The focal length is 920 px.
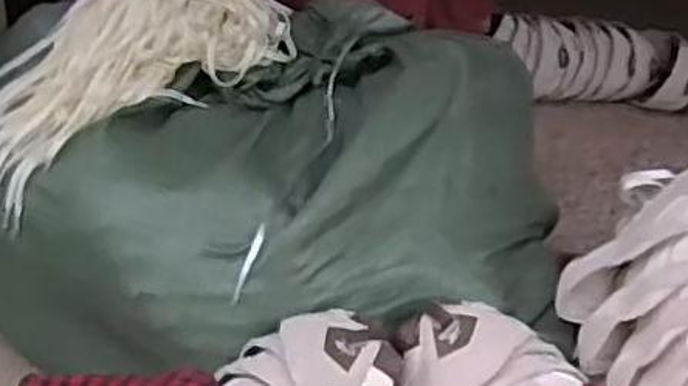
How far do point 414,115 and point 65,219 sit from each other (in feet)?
1.17

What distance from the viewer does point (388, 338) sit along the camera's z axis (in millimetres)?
802

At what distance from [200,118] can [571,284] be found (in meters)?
0.41

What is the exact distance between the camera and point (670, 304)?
810 millimetres

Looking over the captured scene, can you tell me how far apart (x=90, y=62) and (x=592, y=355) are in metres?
0.58

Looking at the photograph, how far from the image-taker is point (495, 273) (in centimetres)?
91.6

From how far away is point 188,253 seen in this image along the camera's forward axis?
81.3cm

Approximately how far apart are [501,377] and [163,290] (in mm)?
308

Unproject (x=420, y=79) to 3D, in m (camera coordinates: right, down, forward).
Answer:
(0.080, -0.118, 0.956)

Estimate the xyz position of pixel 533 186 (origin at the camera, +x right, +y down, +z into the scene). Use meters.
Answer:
(0.212, -0.007, 1.032)

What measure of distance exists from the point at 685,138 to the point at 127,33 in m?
1.00

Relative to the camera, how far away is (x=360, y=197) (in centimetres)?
86.6

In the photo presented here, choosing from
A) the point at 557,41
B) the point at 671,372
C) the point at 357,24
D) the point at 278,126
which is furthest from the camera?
the point at 557,41

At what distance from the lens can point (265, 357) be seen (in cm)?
79.6

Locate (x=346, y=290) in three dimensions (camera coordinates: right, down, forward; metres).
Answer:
(0.002, 0.091, 0.857)

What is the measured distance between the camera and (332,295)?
2.792 ft

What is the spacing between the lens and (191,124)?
3.084 feet

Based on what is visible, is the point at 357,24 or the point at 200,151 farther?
the point at 357,24

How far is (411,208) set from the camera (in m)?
0.90

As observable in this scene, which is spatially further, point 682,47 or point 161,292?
point 682,47

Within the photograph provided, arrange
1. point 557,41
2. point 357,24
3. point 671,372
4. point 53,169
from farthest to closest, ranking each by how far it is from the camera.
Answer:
point 557,41
point 357,24
point 53,169
point 671,372

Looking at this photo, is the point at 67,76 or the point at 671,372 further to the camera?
the point at 67,76

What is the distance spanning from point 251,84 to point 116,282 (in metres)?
0.28
